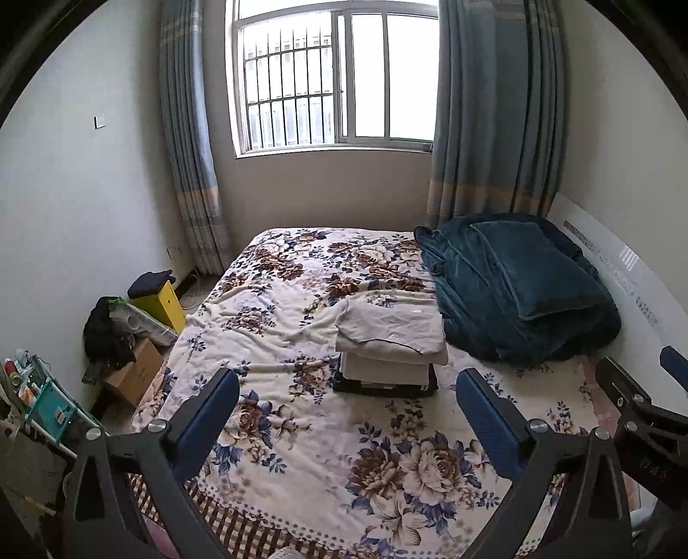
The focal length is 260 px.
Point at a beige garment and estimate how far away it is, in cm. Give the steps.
Location: (404, 333)
Endpoints: (338, 331), (443, 333)
Span in the image = sqrt((443 - 338)^2 + (333 - 331)^2) = 105 px
Physical span: about 26.8 cm
Depth = focal length * physical span / span in the image = 260 * 26.8 / 105 = 66.4 cm
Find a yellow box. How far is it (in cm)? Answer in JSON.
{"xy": [163, 305], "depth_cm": 125.6}
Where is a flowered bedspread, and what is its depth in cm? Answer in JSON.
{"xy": [347, 474], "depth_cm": 49.4}
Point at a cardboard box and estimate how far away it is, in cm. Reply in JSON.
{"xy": [130, 381], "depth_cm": 87.3}
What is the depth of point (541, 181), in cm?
107.4
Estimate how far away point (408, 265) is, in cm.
115.8
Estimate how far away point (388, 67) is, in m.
1.20
